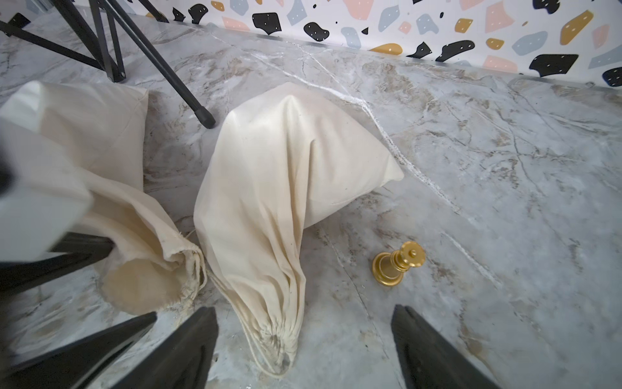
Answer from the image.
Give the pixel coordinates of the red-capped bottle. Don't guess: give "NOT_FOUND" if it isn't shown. NOT_FOUND
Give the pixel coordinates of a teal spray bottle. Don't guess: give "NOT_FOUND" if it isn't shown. NOT_FOUND
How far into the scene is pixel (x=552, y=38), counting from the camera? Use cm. 34.2 centimetres
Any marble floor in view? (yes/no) yes
